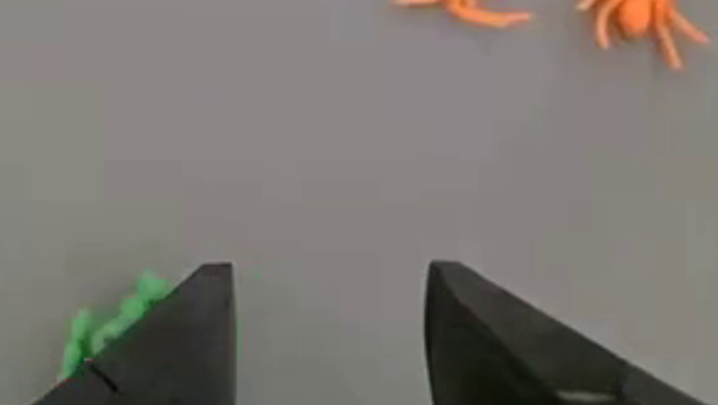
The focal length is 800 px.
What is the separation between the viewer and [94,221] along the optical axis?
0.443 ft

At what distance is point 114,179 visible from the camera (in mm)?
137

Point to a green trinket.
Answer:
[129,312]

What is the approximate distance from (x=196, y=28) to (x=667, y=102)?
9.8 centimetres

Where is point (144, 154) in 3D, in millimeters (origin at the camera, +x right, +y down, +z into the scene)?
(-39, -9, 140)

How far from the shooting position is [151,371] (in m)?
0.070

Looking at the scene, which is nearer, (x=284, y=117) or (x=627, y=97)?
(x=284, y=117)

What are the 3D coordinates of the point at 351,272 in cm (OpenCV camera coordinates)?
(-0.2, 1.3, 14.7)

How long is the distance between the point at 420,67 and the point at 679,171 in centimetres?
5.7

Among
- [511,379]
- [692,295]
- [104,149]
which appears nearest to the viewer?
[511,379]

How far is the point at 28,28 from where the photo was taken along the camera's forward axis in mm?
138

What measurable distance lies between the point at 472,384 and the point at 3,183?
3.39 inches

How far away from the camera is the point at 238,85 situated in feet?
0.483

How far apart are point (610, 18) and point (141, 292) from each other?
112mm

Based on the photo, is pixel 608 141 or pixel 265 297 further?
pixel 608 141

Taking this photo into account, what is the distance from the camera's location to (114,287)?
0.440 feet

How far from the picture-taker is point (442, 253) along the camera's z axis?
0.501 feet

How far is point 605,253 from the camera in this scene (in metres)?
0.162
